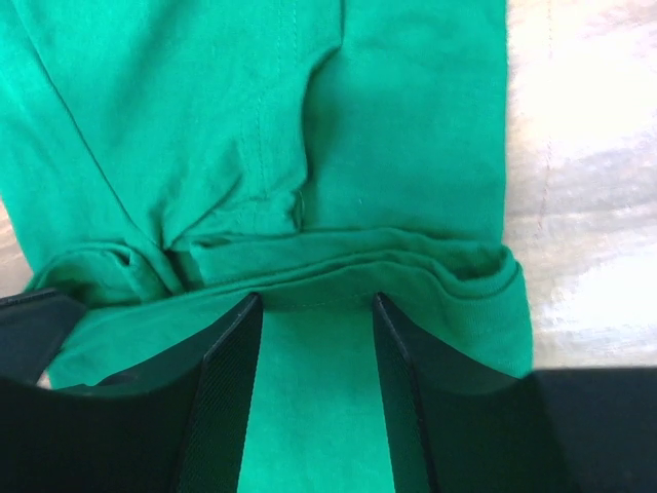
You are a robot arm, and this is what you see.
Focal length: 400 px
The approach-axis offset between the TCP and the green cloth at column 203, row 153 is 4.6 centimetres.
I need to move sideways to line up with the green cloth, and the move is 4.2 centimetres to the left.
